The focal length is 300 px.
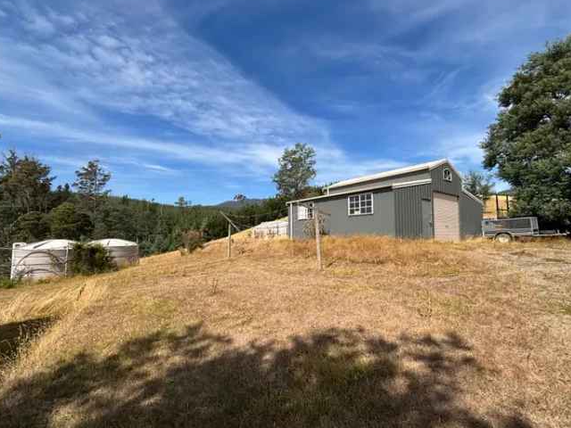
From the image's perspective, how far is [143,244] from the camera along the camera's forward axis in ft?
121

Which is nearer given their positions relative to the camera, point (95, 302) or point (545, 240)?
point (95, 302)

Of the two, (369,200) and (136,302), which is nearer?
(136,302)

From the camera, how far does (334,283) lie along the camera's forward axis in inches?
242

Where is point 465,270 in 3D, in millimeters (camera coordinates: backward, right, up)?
(-7109, 4429, -1411)

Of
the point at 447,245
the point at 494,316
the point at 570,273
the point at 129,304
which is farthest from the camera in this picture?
the point at 447,245

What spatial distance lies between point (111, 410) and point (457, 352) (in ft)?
10.5

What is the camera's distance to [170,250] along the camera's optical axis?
35.4 metres

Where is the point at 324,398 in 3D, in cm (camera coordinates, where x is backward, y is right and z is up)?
(-232, 31, -148)

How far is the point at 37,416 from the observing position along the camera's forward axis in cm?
228

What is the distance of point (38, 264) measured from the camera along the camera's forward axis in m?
12.4

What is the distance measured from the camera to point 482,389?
7.66 ft

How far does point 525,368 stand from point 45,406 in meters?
4.15

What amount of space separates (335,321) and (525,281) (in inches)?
177

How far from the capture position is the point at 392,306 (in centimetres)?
453

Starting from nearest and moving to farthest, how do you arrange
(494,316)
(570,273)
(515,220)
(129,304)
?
(494,316) < (129,304) < (570,273) < (515,220)

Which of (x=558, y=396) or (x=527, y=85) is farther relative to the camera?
(x=527, y=85)

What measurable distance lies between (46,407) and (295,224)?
15954 millimetres

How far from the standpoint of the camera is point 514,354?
2.86m

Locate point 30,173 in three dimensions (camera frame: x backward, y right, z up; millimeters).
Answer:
(-39360, -32812, 5119)

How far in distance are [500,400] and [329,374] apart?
1.33 m

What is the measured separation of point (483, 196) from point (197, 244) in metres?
26.0

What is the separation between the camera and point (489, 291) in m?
5.16
